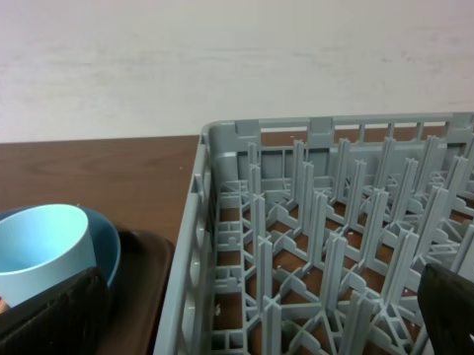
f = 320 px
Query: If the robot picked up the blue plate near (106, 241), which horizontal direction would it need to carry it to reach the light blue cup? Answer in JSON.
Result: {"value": "left"}
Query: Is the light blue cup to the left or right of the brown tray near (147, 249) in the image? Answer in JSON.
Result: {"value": "left"}
